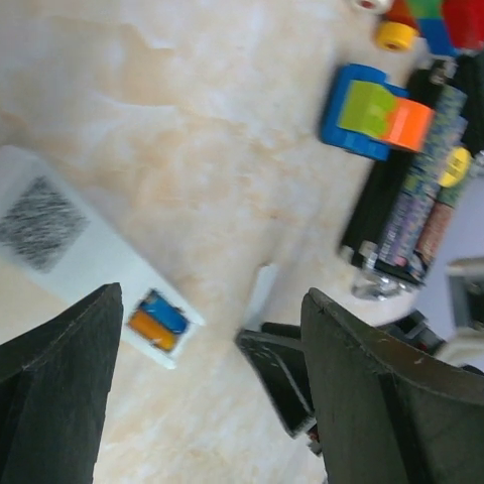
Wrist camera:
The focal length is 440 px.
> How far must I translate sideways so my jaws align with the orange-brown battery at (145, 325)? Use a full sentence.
The left/right gap between the gripper fingers and the orange-brown battery at (145, 325) measures 3.1 cm left.
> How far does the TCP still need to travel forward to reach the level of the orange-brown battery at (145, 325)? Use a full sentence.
The orange-brown battery at (145, 325) lies ahead of the gripper tips, along the gripper axis, by 2.6 cm.
